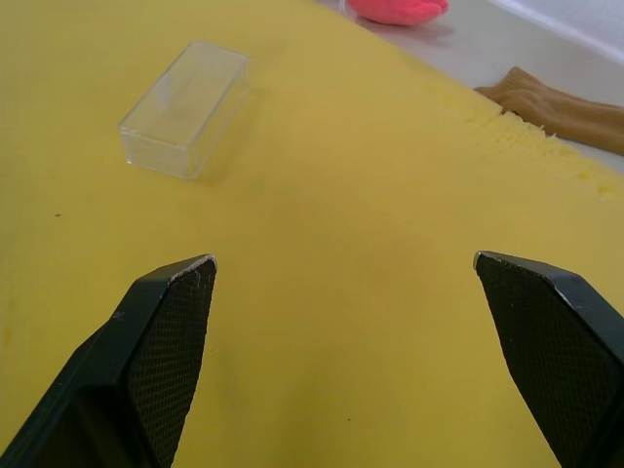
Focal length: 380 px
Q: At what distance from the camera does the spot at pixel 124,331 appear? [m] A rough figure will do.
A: Approx. 0.06m.
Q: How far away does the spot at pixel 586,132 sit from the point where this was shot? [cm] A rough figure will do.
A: Approx. 34cm.
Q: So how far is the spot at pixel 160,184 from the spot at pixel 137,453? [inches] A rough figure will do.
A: Approx. 6in.
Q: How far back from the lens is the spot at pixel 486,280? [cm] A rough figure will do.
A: Approx. 10cm.
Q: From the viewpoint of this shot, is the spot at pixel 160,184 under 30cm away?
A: Yes.
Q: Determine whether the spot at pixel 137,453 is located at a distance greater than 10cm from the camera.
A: No.
